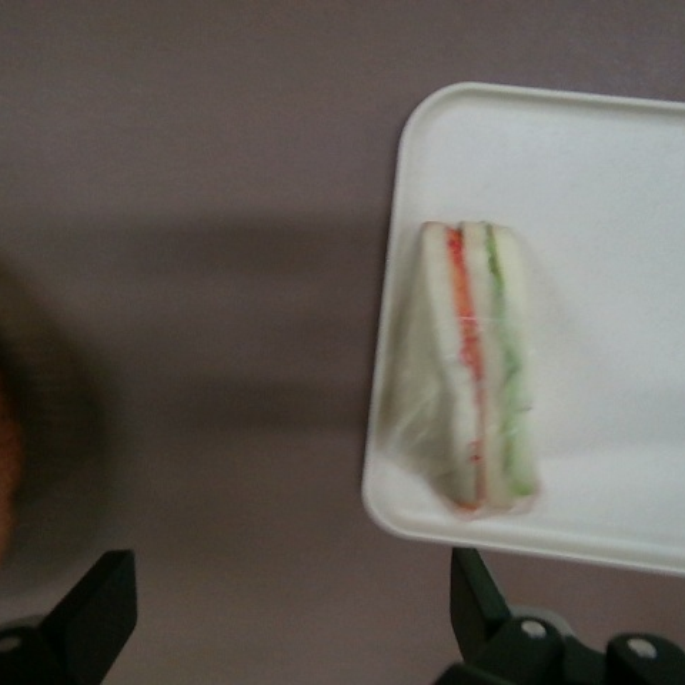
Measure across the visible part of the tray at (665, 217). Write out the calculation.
Physical size ~ 27.3 cm
Edges: (588, 560), (632, 99)
Size in the image = sqrt((632 - 588)**2 + (560 - 99)**2) = 463 px
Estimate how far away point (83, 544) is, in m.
0.40
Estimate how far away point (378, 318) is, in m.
0.33
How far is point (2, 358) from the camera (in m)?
0.35
